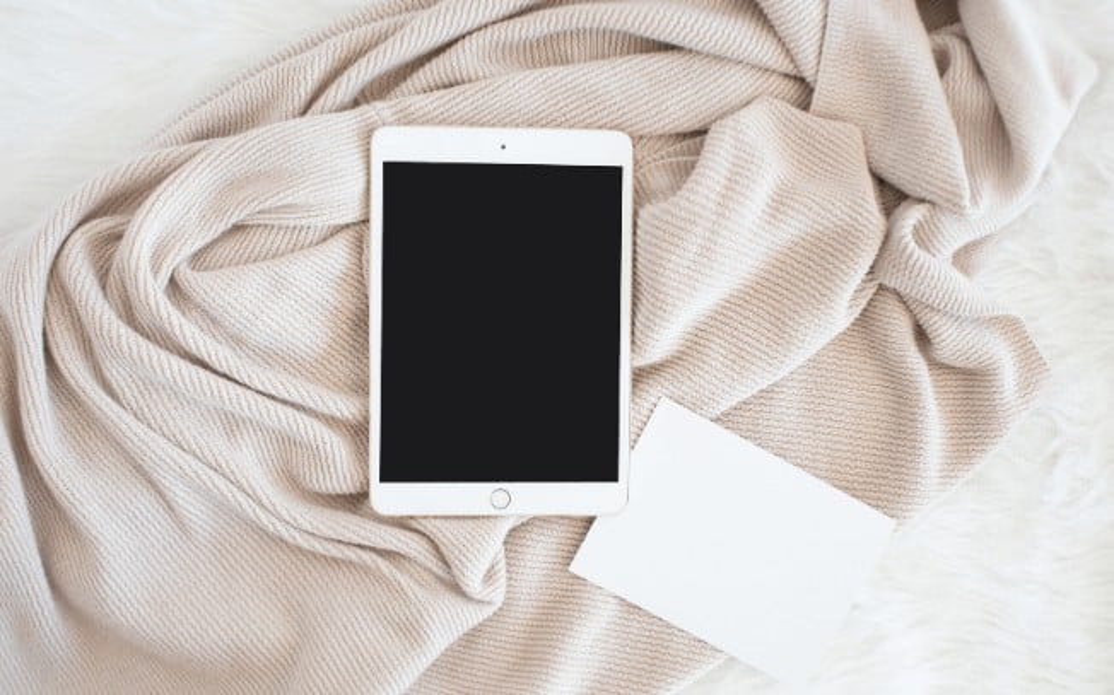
measured depth of the tablet seen at (498, 321) = 882 mm.
the spot at pixel (814, 113) distance from lens = 899 mm.
sensor-to-spot at pixel (1072, 412) distance = 917 mm.
the spot at pixel (668, 0) depth = 890 mm.
sensor-to-spot at pixel (144, 60) distance = 916 mm.
